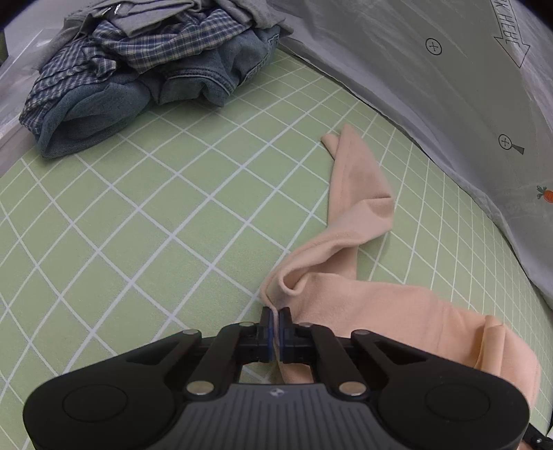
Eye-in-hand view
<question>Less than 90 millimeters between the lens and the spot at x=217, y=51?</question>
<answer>no</answer>
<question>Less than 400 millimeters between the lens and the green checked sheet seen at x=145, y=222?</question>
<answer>yes</answer>
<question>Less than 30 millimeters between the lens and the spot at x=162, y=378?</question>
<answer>no</answer>
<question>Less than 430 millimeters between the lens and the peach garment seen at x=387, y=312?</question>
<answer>yes</answer>
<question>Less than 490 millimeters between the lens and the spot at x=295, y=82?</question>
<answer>yes</answer>
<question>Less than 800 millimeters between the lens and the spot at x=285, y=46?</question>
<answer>yes</answer>
